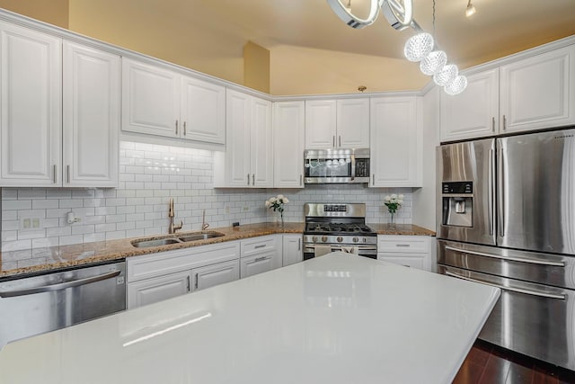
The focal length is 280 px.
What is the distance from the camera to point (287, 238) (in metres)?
3.10

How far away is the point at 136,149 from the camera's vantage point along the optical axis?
8.54 ft

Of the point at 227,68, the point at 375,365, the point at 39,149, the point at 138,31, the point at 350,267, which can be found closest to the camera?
the point at 375,365

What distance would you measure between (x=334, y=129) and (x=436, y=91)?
1.14 meters

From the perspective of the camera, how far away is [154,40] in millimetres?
3273

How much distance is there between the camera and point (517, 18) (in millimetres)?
2605

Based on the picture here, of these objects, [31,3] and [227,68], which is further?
[227,68]

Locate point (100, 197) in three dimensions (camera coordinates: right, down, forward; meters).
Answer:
(-1.62, 0.05, 2.38)

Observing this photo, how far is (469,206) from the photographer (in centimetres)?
258

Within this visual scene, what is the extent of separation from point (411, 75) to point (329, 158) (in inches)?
89.5

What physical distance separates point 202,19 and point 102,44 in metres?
1.16

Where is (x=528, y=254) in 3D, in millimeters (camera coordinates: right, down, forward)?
(1925, 502, 2201)

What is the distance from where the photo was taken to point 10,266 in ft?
5.27

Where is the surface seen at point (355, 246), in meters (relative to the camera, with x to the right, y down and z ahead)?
(0.73, 0.59, 2.99)

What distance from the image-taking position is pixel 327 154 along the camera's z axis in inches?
133

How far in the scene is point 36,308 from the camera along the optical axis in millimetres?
1625

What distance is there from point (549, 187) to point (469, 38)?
6.06 feet

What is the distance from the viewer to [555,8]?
2443mm

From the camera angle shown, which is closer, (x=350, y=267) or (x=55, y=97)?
(x=350, y=267)

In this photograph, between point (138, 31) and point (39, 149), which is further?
point (138, 31)

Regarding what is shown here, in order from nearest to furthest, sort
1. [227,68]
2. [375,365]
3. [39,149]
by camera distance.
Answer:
1. [375,365]
2. [39,149]
3. [227,68]

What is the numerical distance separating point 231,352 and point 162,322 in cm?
31

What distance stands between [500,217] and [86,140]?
3.39 metres
